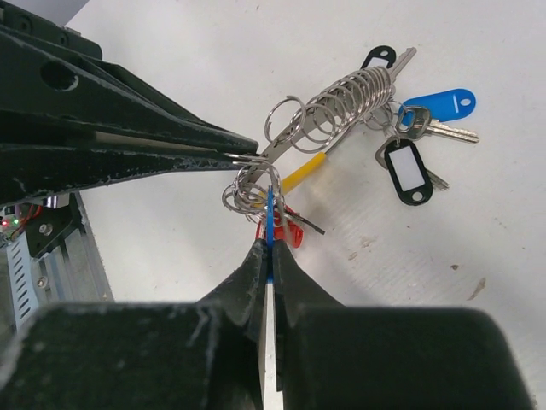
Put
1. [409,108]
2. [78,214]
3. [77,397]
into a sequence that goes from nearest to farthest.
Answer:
[77,397], [409,108], [78,214]

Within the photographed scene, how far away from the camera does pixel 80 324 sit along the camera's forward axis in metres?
0.033

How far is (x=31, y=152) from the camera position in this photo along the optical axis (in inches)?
3.77

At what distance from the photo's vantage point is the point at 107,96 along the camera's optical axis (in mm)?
105

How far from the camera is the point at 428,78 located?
0.237 metres

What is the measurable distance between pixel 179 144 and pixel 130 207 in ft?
0.730

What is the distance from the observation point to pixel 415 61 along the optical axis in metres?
0.246

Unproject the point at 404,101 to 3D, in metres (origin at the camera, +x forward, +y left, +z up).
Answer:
(0.239, -0.095, 0.077)

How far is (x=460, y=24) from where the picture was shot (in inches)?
9.46

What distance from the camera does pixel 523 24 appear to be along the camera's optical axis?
0.728 ft

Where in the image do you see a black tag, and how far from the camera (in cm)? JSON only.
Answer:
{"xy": [405, 171], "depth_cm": 22.3}

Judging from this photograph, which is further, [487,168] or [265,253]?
[487,168]

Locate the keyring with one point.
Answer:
(345, 98)

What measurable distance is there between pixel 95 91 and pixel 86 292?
0.273 meters

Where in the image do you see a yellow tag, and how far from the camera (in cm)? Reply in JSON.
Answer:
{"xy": [299, 175], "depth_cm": 23.6}

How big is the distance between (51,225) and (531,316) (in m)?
0.417

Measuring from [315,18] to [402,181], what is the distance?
0.592ft

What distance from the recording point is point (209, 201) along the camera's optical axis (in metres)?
0.284

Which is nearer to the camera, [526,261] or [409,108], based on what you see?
[526,261]

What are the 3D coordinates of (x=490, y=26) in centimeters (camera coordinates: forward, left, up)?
(23.1, -15.2, 12.7)
